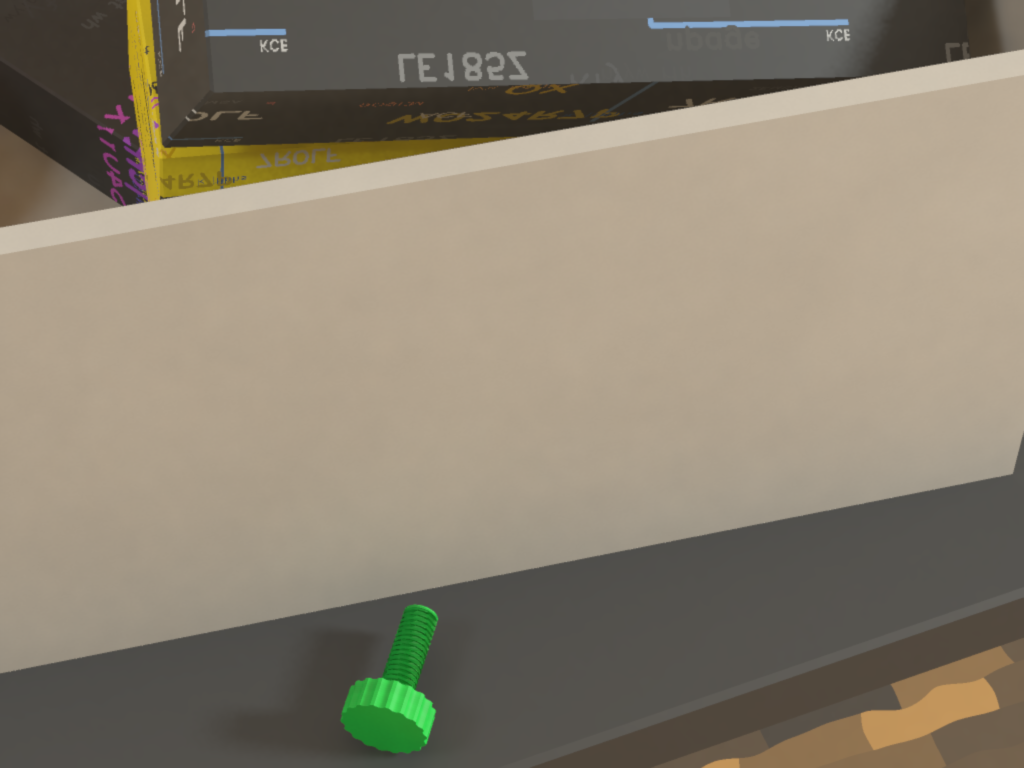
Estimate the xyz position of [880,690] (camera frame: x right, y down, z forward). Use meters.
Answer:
(0.242, 0.201, 1.626)

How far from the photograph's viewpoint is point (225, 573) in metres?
0.67

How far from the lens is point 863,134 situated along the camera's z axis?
590 mm

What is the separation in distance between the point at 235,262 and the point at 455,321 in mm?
63

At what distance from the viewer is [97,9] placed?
0.79 metres

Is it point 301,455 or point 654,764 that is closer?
point 301,455

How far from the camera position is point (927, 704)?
1620 millimetres

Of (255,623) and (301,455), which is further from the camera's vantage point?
(255,623)

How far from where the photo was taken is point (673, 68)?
606 mm

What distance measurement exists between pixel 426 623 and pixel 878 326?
14.7 cm

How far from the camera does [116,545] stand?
0.65 m

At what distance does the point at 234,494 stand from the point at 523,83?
5.36 inches

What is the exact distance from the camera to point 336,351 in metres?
0.61

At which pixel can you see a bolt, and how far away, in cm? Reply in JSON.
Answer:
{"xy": [394, 694], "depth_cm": 65.4}

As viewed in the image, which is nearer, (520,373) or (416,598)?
(520,373)

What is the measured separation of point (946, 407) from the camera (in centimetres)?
68.9

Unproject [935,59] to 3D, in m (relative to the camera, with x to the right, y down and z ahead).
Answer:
(0.107, -0.082, 0.629)

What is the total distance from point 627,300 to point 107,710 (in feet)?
0.61
